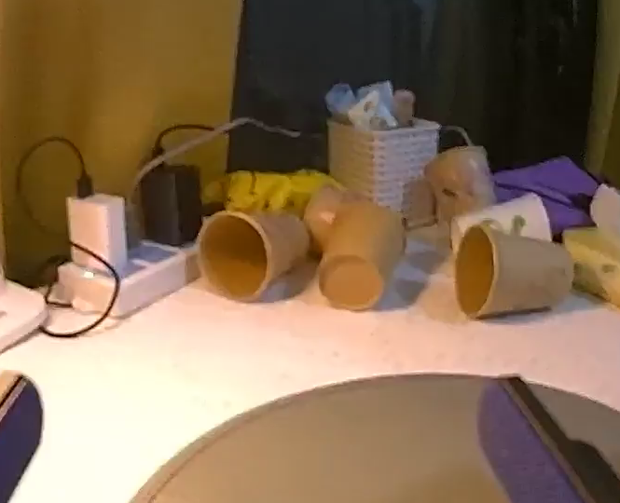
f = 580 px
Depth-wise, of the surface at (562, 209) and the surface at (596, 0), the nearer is the surface at (562, 209).
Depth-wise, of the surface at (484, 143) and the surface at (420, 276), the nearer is the surface at (420, 276).
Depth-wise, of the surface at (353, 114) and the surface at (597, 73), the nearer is the surface at (353, 114).
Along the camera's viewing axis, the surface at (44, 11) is 15.5 inches out.
